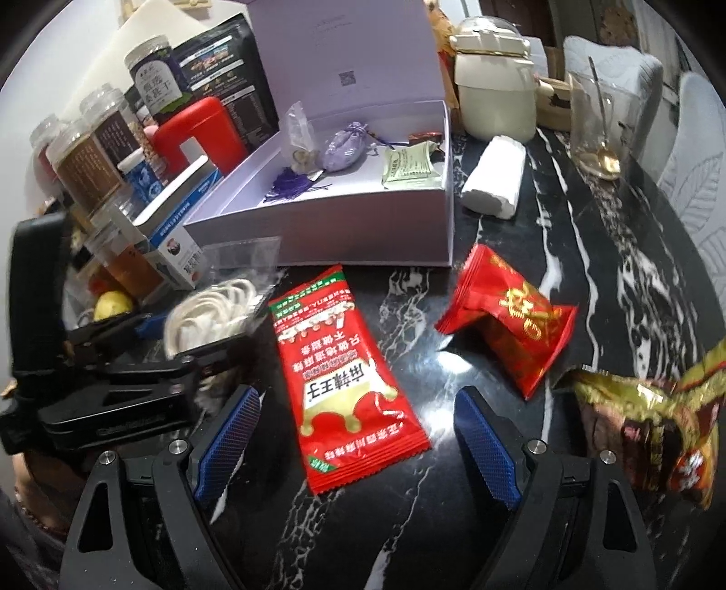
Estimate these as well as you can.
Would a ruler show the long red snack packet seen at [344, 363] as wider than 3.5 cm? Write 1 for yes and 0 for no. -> 1
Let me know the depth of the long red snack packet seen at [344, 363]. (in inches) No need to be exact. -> 6 in.
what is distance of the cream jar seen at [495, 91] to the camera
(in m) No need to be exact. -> 0.20 m.
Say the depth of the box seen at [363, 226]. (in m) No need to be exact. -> 0.17 m.
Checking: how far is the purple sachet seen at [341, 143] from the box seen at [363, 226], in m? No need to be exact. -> 0.17 m.
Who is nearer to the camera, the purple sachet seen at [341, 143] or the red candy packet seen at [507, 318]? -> The red candy packet.
